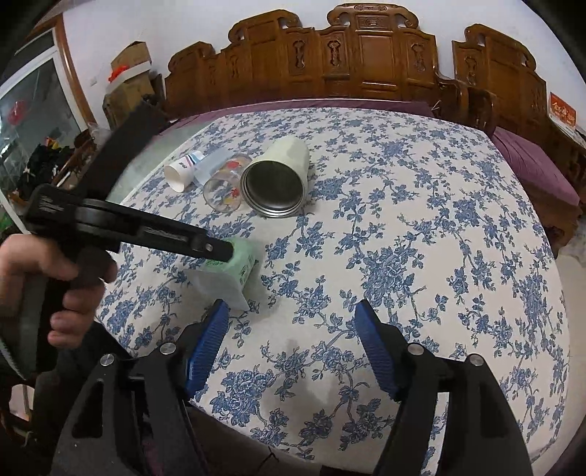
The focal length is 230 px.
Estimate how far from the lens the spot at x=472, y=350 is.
0.157 m.

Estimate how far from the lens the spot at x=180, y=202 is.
0.414 m.

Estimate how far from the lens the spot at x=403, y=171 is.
0.352 m.

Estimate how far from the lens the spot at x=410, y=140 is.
0.428 m.

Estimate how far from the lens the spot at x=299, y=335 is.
0.212 m.

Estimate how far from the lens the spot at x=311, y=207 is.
0.329 m.

